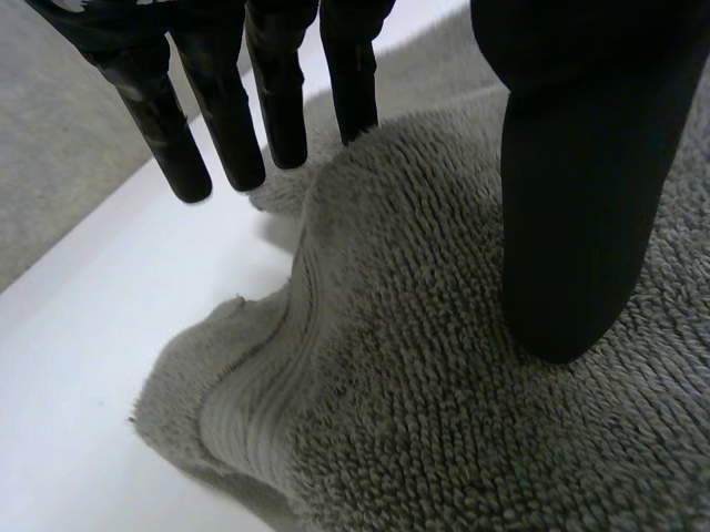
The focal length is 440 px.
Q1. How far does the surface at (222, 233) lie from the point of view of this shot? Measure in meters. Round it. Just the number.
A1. 0.34

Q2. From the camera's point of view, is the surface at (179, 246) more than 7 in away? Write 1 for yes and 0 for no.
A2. 1

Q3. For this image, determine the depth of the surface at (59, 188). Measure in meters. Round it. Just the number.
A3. 0.53

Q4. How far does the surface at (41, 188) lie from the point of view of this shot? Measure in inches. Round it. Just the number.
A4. 20

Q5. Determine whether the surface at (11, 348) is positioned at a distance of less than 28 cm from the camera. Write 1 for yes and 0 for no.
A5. 0

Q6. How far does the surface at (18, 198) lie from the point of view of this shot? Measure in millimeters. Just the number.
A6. 503

